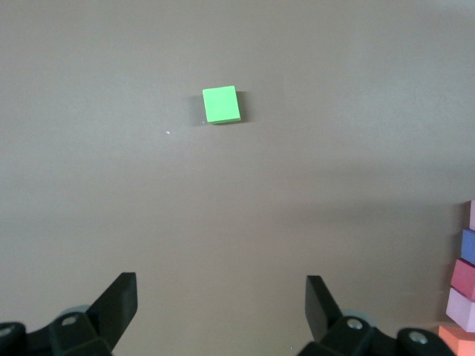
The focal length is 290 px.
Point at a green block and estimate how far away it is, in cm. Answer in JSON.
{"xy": [221, 107], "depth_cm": 52.2}
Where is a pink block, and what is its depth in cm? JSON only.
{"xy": [461, 308], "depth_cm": 58.9}
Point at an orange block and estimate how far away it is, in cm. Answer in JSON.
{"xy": [461, 341], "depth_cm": 58.9}
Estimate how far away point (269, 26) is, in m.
0.558
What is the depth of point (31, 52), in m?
0.579
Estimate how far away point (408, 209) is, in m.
0.600
